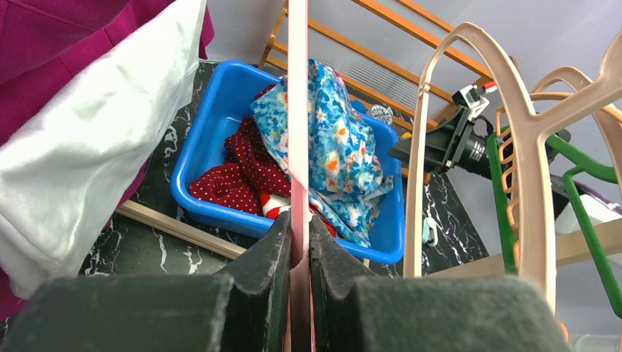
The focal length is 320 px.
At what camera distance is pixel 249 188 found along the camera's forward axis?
0.555 m

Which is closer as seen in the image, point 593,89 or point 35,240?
point 593,89

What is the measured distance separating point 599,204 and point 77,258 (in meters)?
0.610

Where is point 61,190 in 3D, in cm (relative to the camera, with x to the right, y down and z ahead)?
(-16.5, 0.8, 21.1)

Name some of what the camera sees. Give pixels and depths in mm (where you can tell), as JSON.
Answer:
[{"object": "bin", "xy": [209, 139]}, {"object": "red dotted garment", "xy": [235, 176], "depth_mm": 564}, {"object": "pink hanger", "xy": [298, 110]}]

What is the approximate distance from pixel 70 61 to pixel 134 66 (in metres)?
0.044

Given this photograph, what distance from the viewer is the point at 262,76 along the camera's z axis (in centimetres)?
59.7

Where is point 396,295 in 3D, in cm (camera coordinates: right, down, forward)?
(0.9, 1.2, 3.2)

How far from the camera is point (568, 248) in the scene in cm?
28.3

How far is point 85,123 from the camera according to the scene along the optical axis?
0.214m

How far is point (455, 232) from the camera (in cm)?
80.2

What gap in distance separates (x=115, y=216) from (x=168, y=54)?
1.044 ft

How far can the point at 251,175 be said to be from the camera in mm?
544

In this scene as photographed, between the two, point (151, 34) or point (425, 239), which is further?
point (425, 239)

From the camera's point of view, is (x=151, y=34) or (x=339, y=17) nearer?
(x=151, y=34)

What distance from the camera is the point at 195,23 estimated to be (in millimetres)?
332

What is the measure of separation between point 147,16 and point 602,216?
588 mm

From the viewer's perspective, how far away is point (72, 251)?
241mm
